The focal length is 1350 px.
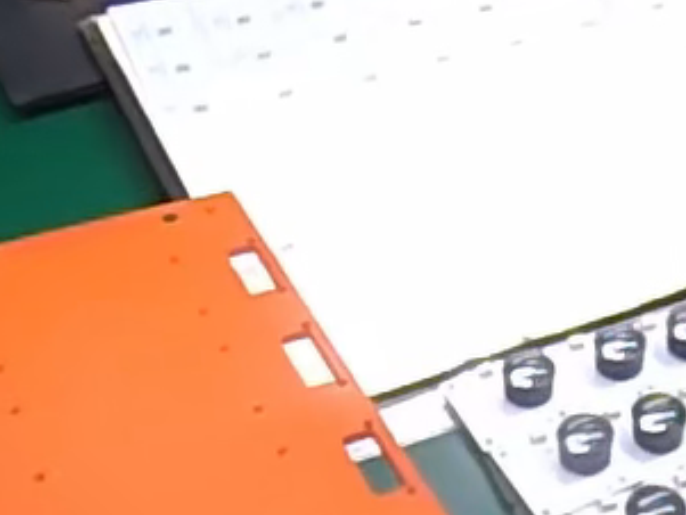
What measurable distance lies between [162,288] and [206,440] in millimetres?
84

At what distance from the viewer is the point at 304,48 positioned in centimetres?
79.7

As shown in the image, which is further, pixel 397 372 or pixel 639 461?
pixel 397 372

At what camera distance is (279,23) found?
2.679 ft

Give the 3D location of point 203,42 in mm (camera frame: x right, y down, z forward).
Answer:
(-81, -127, 804)

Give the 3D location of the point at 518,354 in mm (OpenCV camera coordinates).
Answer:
(75, 41, 575)

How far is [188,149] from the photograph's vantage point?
0.725 m

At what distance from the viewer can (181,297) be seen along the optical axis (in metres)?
0.558

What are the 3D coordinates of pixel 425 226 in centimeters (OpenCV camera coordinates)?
(4.1, -1.5, 67.7)

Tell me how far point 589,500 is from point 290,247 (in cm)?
21.6

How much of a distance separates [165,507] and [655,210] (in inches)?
12.17

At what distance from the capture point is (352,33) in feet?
2.643

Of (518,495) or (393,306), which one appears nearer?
(518,495)

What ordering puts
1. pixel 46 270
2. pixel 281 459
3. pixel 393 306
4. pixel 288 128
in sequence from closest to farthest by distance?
pixel 281 459
pixel 46 270
pixel 393 306
pixel 288 128

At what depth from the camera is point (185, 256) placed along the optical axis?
0.578 metres

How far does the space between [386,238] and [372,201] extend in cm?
2.9

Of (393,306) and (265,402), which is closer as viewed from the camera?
(265,402)

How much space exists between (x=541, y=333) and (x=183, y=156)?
226 mm

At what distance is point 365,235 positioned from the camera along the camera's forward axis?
2.207ft

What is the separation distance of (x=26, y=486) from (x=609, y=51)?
1.468 feet

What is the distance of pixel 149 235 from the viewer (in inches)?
23.11

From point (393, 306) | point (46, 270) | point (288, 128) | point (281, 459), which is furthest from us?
point (288, 128)

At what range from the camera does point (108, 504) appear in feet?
1.562
